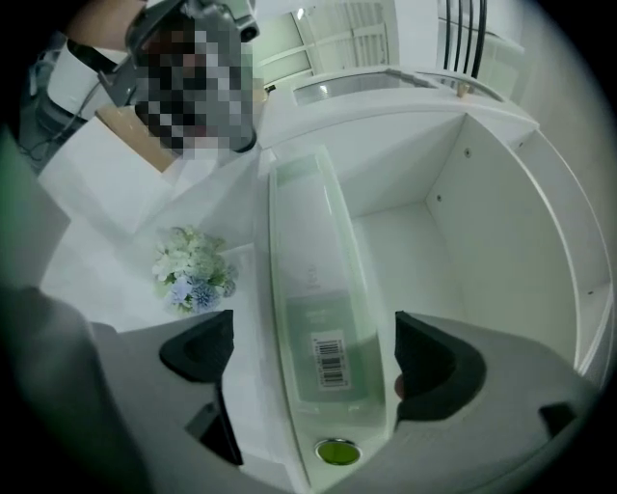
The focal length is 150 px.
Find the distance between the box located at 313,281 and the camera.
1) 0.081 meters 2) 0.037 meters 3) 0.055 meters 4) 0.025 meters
1
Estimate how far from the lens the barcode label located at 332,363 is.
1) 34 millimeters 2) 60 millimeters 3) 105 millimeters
2
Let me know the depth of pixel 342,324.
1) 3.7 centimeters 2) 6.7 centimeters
2
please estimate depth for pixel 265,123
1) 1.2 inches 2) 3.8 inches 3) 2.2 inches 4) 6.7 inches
4
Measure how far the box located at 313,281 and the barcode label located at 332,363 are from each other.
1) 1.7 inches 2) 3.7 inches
1
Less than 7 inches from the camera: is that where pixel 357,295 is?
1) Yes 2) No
1
